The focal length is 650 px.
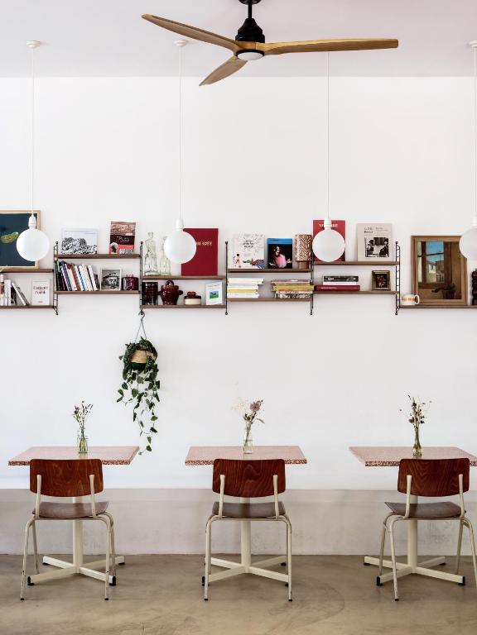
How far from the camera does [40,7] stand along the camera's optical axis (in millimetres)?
3754

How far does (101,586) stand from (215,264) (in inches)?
91.4

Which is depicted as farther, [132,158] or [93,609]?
[132,158]

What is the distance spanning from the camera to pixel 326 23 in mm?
3955

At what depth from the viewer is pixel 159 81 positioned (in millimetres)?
4918

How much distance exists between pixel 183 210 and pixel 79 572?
262cm

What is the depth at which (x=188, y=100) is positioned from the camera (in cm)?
491

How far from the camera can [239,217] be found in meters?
4.90

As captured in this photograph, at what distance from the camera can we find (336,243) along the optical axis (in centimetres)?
436

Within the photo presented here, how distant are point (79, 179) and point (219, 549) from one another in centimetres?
291

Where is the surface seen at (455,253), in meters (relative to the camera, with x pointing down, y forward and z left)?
(-0.48, 4.86, -1.62)

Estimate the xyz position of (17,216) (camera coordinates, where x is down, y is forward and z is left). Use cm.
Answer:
(-76, 486, 165)

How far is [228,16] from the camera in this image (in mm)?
3861

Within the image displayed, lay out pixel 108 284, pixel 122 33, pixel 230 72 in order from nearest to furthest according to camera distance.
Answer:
pixel 230 72, pixel 122 33, pixel 108 284

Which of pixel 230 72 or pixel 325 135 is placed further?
pixel 325 135

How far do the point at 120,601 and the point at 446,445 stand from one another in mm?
2566

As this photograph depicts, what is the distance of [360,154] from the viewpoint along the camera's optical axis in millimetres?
4922

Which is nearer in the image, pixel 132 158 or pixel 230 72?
pixel 230 72

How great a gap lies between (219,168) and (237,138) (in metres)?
0.27

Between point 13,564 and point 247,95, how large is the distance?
375cm

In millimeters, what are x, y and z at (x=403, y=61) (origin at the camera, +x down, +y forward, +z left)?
(-1803, 4578, -1162)

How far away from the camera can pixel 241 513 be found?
13.0ft

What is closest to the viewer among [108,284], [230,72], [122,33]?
[230,72]
